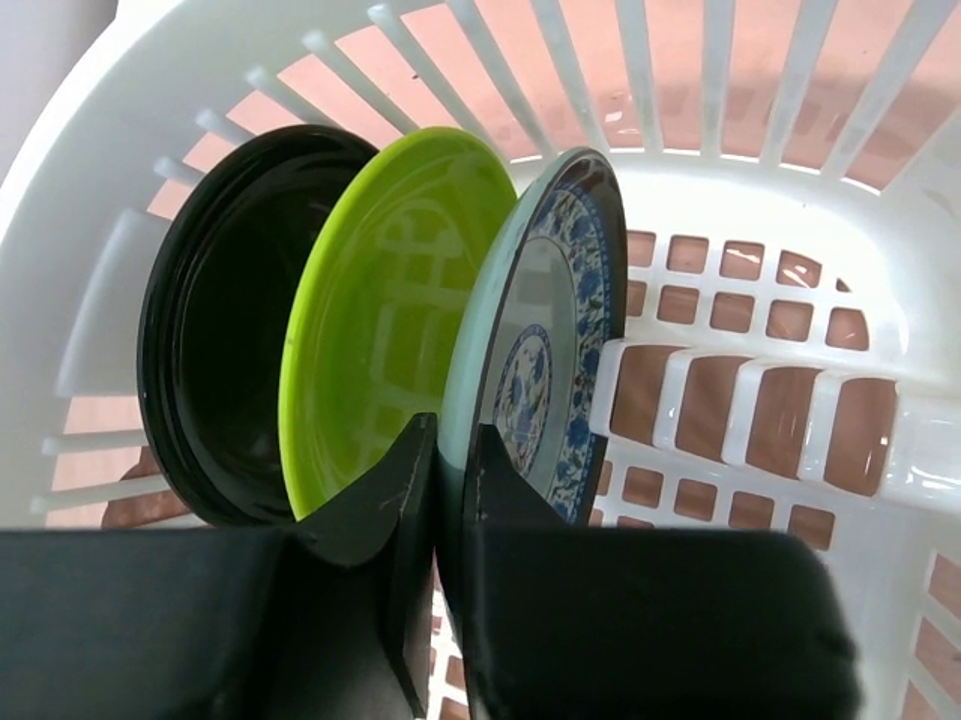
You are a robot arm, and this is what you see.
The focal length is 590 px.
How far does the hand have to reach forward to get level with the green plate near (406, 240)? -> Around 6 cm forward.
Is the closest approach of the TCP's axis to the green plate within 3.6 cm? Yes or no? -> yes
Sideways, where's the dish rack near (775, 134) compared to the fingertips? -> From here, 10 cm to the right.
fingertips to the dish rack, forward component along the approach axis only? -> 10 cm along the approach axis.
